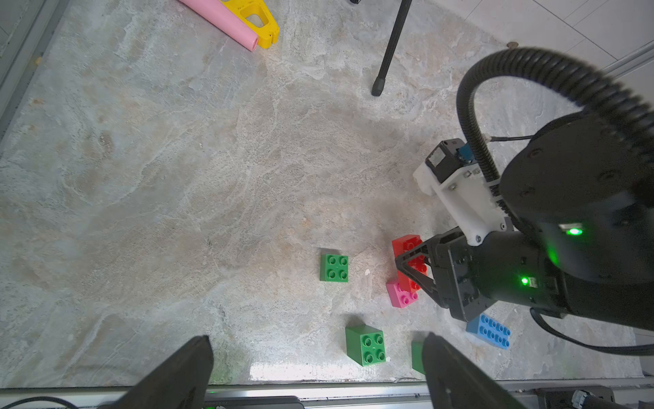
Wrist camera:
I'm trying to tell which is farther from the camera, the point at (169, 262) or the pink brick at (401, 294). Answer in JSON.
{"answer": "pink brick at (401, 294)"}
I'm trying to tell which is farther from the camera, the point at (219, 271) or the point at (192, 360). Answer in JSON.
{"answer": "point at (219, 271)"}
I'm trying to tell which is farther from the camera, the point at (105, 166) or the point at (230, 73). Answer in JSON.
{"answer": "point at (230, 73)"}
